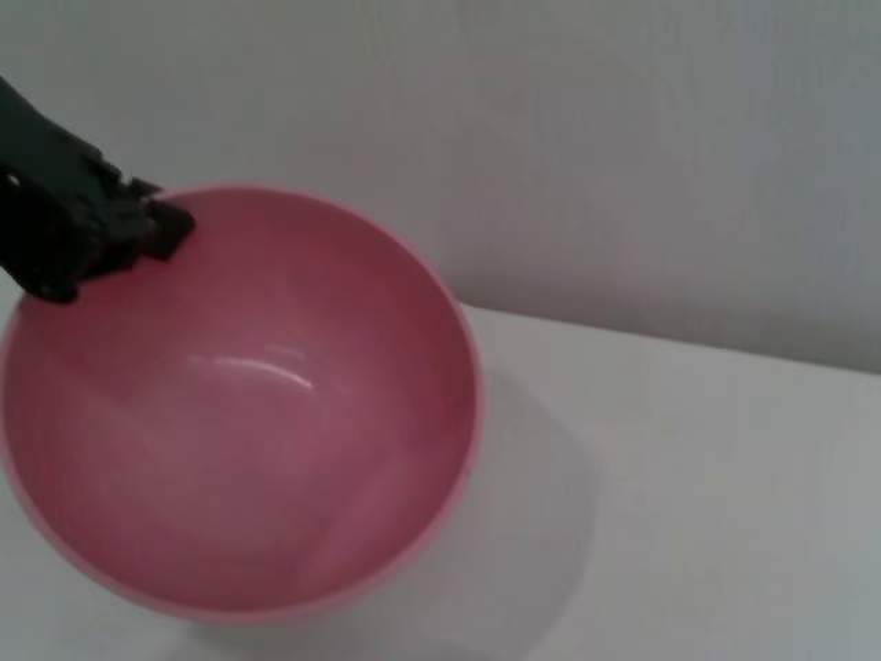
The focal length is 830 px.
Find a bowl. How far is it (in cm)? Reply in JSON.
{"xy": [241, 415], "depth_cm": 35.3}
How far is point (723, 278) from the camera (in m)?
0.439
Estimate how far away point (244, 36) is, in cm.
46.7
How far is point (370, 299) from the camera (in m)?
0.355
